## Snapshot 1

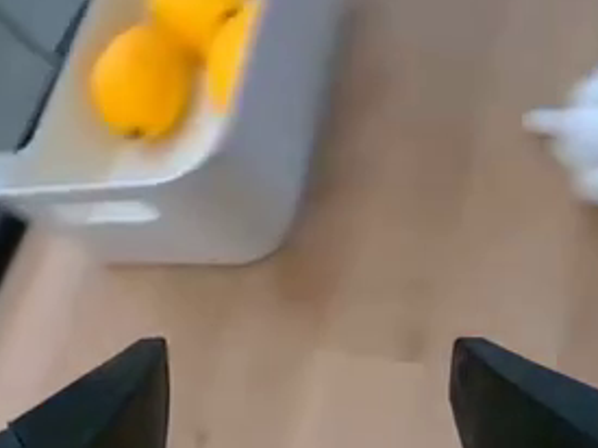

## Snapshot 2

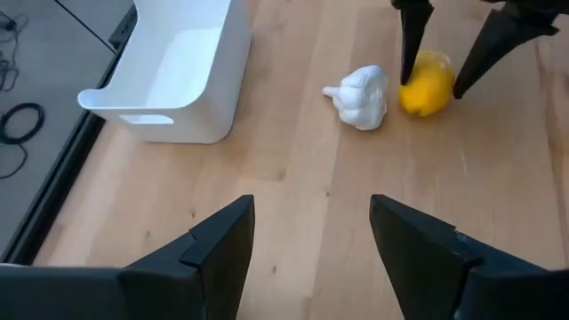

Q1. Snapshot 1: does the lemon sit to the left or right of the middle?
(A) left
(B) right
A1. A

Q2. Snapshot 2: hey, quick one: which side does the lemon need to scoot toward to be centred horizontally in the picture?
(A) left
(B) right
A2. A

